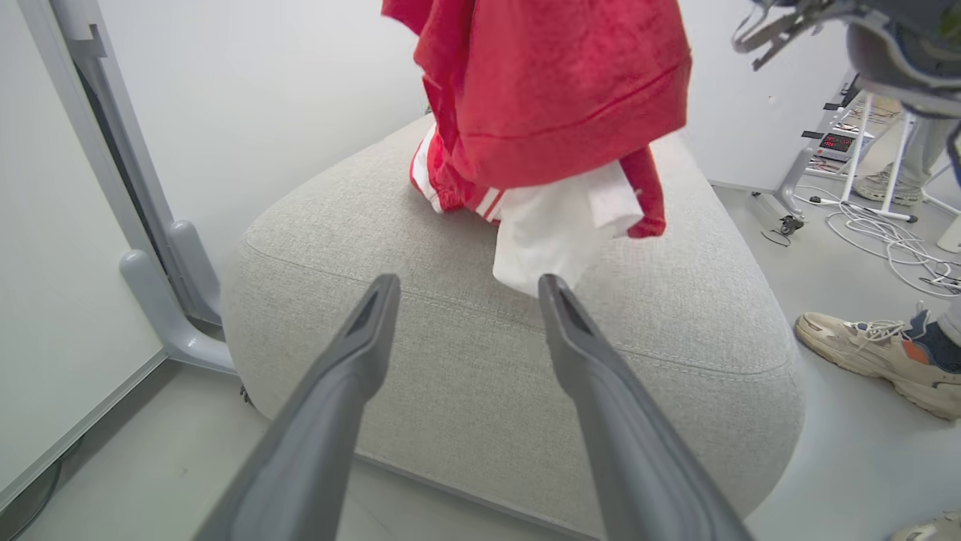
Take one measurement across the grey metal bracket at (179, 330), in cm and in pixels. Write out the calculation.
True size ~ 19.8 cm
Edge pixels: (120, 262), (215, 371)
Apparent size = sqrt((215 - 120)**2 + (371 - 262)**2) = 145 px
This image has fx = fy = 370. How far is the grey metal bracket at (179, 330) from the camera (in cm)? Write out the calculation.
Depth = focal length * true size / apparent size = 370 * 19.8 / 145 = 50.5 cm
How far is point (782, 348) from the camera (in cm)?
27.4
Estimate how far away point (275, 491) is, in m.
0.05
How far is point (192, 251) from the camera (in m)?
0.56
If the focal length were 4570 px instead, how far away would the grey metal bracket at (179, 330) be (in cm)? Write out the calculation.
Depth = focal length * true size / apparent size = 4570 * 19.8 / 145 = 624.0 cm
